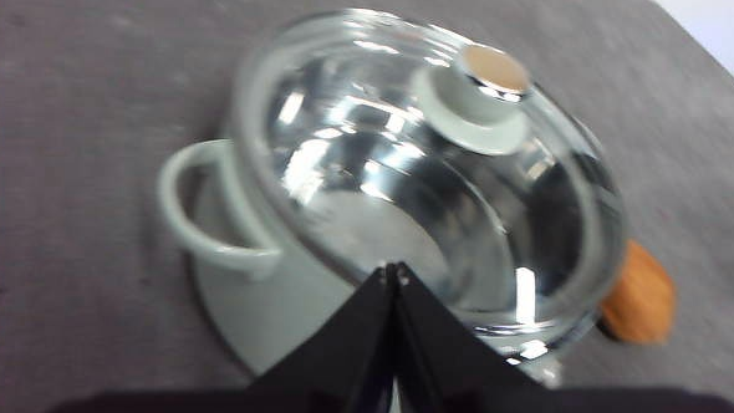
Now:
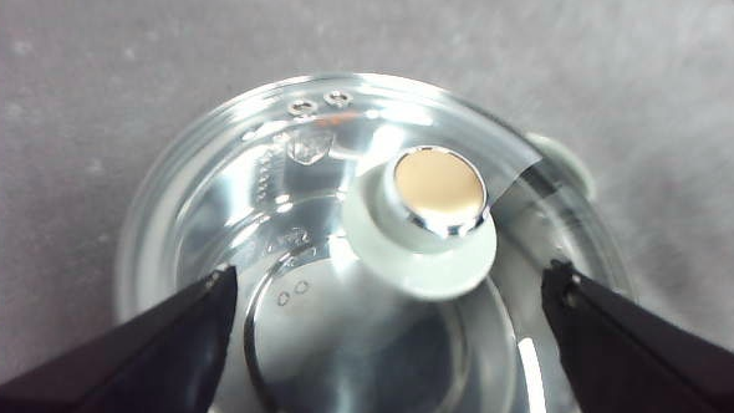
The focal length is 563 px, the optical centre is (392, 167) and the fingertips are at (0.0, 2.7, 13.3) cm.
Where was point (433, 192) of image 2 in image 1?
[490, 73]
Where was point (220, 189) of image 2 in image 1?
[316, 74]
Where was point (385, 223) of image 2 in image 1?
[446, 94]
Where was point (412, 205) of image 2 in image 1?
[473, 74]
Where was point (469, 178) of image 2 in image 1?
[517, 75]
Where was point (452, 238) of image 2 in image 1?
[499, 99]
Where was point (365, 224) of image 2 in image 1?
[429, 97]
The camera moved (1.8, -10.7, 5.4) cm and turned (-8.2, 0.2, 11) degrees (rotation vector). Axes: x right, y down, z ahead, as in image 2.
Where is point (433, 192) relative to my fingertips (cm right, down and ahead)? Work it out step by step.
In image 1: (490, 73)
Lens distortion: small
Corrected for the turn = (490, 73) rotated by (8.2, -0.2, -11) degrees = (463, -30)
Parallax in y = -30 - 192 = -222 px
Pixels from centre = -30 - 167 = -197 px
Depth = (focal length × move down - pixels from centre × move ahead) / parallax = (563 × (-10.7) - (-197) × 5.4) / (-222) = (-6024.1 - (-1063.8)) / (-222) = -4960.3 / (-222) = 22.3 cm
Right of the camera = (x - centre x) × depth / focal length = (433 - 392) × 22.3 / 563 = 1.6 cm
Down from the camera = (y - centre y) × depth / focal length = (192 - 167) × 22.3 / 563 = 1.0 cm
From the fingertips = (right, down, depth) - fingertips = (1.6, 1.0, 22.3) - (0.0, 2.7, 13.3) = (1.6, -1.7, 9.0) cm
If I closed now, would that point be between the fingertips? no
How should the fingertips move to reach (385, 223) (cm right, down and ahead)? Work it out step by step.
In image 1: (446, 94)
Lens distortion: small
Corrected for the turn = (446, 94) rotated by (8.2, -0.2, -11) degrees = (422, 1)
Parallax in y = 1 - 223 = -222 px
Pixels from centre = 1 - 167 = -166 px
Depth = (focal length × move down - pixels from centre × move ahead) / parallax = (563 × (-10.7) - (-166) × 5.4) / (-222) = (-6024.1 - (-896.4)) / (-222) = -5127.7 / (-222) = 23.1 cm
Right of the camera = (x - centre x) × depth / focal length = (385 - 392) × 23.1 / 563 = -0.3 cm
Down from the camera = (y - centre y) × depth / focal length = (223 - 167) × 23.1 / 563 = 2.3 cm
From the fingertips = (right, down, depth) - fingertips = (-0.3, 2.3, 23.1) - (0.0, 2.7, 13.3) = (-0.3, -0.4, 9.8) cm
If I closed now, would that point be between the fingertips? no
